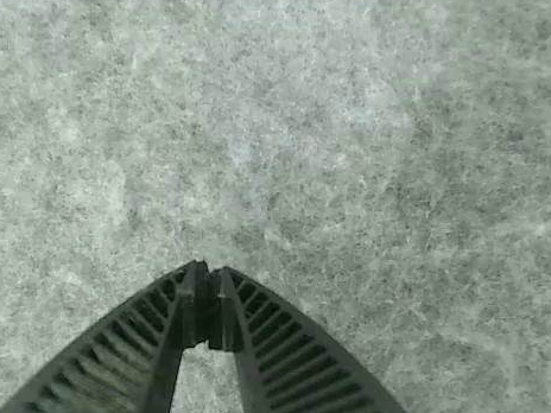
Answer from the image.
camera depth of the spot at column 315, row 170: 144 mm
farther item, the spot at column 293, row 405 vs the spot at column 74, row 216: the spot at column 74, row 216
sensor-to-spot at column 445, row 70 distance: 149 mm
Euclidean distance the spot at column 445, row 70 to the spot at column 315, row 170: 46 mm
lens-to-spot at column 296, row 134 distance: 145 mm
the spot at column 347, row 234 distance from lens: 142 mm
